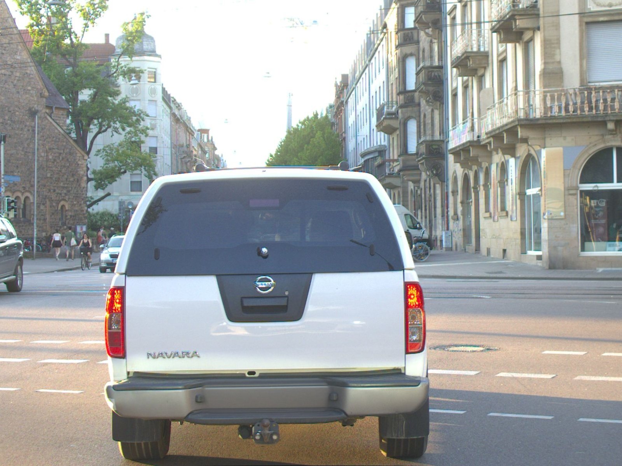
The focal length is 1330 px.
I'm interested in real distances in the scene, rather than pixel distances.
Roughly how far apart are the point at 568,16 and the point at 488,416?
33268mm

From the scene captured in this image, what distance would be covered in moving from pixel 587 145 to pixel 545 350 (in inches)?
1104

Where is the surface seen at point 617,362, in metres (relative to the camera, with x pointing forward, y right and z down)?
(13.17, 3.03, 1.27)

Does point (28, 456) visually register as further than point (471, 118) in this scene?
No

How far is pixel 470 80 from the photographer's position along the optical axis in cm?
6080

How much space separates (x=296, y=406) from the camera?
6906 mm

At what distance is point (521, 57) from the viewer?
48010 mm

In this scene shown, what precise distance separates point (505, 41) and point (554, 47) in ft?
31.2

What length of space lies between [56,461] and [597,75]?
3524cm

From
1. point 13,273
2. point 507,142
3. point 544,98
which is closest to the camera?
point 13,273

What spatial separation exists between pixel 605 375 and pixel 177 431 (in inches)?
205

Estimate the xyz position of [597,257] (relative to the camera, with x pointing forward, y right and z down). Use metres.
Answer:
(41.16, 8.84, 0.74)

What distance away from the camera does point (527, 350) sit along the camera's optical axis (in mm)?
14257

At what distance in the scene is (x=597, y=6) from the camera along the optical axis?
41167 millimetres

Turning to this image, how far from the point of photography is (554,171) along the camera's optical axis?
139 ft

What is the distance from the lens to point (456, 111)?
66721mm

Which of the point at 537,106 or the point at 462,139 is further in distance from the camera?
the point at 462,139

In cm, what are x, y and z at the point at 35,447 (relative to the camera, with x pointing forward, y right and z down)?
(867, -180, 139)

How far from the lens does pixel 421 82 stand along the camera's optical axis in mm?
76621

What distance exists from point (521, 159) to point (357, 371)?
41.7 meters

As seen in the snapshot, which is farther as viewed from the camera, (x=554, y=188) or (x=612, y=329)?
(x=554, y=188)

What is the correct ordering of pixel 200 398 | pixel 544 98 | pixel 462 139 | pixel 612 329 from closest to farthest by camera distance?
pixel 200 398 → pixel 612 329 → pixel 544 98 → pixel 462 139

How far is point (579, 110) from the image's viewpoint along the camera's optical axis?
41.1 m
